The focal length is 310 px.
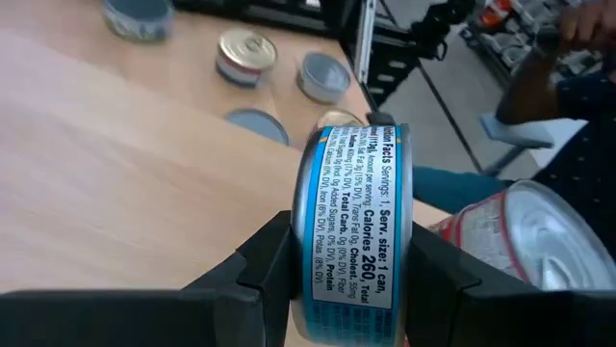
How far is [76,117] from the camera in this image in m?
0.183

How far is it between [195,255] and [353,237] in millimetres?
117

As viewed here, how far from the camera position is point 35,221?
14.8 centimetres

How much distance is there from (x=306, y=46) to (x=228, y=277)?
1.915ft

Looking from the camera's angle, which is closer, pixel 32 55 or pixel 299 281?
pixel 299 281

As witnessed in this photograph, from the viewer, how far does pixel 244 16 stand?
0.533m

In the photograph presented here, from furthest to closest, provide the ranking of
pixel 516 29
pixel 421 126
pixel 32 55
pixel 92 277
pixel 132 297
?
1. pixel 516 29
2. pixel 421 126
3. pixel 32 55
4. pixel 92 277
5. pixel 132 297

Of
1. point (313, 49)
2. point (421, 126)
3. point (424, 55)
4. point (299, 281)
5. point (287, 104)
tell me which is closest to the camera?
point (299, 281)

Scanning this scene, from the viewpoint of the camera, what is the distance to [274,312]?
0.066 m

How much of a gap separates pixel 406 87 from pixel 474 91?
0.949 metres

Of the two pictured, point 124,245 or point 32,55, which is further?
point 32,55

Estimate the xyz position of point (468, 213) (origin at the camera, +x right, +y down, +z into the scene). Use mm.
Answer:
(87, 20, 171)

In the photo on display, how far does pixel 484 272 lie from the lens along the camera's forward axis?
64mm

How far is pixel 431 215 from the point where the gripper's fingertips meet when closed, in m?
0.190

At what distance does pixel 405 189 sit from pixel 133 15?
18.01 inches

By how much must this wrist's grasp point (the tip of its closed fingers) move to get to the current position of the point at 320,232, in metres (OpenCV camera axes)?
(-0.007, -0.003, -0.021)

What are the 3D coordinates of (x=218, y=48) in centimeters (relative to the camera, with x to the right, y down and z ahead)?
(-12.9, -18.1, 43.7)

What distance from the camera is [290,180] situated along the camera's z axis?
226 mm

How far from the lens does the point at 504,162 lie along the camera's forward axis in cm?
108.5

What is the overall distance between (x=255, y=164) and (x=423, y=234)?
154mm

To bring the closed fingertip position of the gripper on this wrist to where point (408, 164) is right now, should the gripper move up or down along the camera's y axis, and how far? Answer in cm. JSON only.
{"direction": "up", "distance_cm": 2.3}

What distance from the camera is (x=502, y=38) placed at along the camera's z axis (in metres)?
3.328

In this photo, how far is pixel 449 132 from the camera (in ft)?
7.811

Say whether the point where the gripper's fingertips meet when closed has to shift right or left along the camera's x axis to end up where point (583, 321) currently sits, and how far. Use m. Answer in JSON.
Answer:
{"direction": "right", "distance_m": 0.021}

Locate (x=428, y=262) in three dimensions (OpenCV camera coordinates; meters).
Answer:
(0.027, 0.019, 0.071)

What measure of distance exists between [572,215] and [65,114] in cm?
29.7
